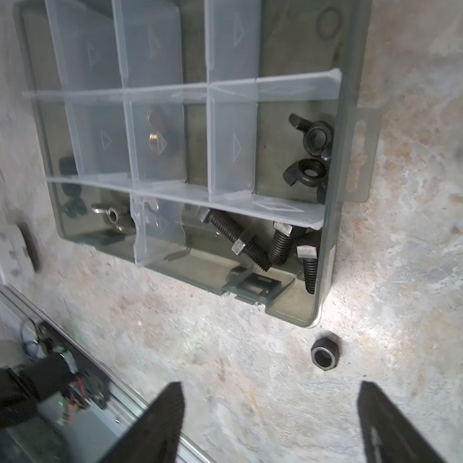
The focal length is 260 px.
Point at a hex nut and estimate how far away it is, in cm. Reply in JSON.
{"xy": [325, 349], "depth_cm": 20.7}
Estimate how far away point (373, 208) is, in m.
0.174
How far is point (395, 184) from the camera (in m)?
0.164
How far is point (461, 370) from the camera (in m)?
0.174
